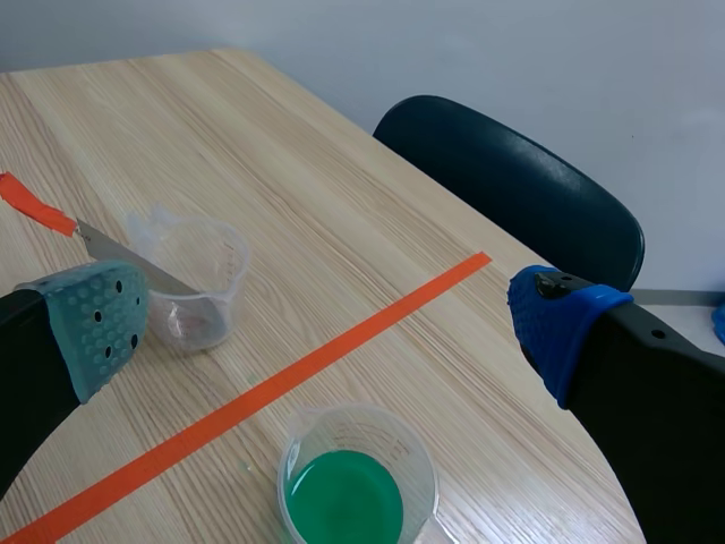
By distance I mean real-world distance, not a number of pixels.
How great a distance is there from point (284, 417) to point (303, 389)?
2.9 centimetres

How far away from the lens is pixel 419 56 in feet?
2.949

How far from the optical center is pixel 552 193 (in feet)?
1.906

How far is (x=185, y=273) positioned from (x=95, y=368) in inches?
14.58

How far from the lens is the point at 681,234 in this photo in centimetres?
136.6

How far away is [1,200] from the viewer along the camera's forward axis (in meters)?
0.465

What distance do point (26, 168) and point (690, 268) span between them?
1789mm

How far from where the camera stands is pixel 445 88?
3.132 feet

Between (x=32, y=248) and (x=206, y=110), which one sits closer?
(x=32, y=248)

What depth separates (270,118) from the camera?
684 millimetres

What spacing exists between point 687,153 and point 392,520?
1.277m

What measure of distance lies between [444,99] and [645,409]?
664mm

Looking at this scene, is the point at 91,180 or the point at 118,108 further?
the point at 118,108

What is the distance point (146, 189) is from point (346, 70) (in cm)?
53.5

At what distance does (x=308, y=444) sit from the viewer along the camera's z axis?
0.296 m

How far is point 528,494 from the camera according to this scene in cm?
34.7

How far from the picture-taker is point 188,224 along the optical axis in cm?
37.5

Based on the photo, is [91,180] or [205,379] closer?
[205,379]

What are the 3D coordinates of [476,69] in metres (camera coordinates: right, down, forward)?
(0.227, -0.423, 0.933)

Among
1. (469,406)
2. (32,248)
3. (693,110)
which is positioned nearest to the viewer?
(469,406)

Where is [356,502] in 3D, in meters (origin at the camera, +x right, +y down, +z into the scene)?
(-0.009, 0.164, 0.309)

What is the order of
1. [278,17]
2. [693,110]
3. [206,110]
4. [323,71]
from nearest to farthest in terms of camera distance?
[206,110] < [278,17] < [323,71] < [693,110]

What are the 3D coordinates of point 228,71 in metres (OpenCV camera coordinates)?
(-0.246, -0.345, 0.767)
